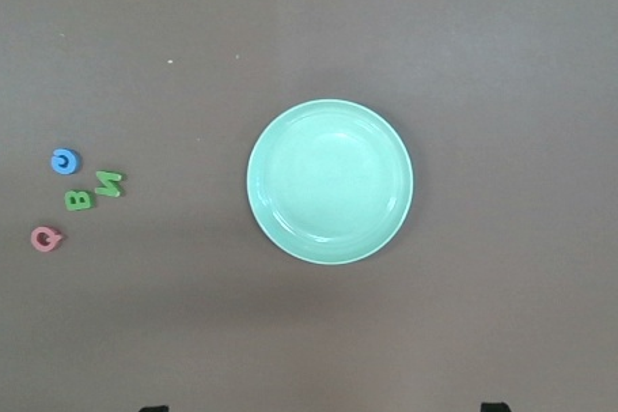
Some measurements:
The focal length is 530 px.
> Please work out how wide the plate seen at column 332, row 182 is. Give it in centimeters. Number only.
19.8
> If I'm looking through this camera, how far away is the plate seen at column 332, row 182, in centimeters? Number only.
65.0
